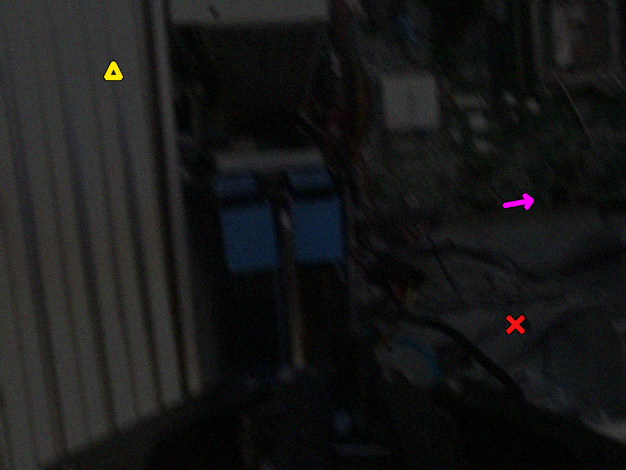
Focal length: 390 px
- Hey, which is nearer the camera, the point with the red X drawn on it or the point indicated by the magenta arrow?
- the point with the red X drawn on it
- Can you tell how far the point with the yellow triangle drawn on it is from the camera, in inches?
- 12.1 inches
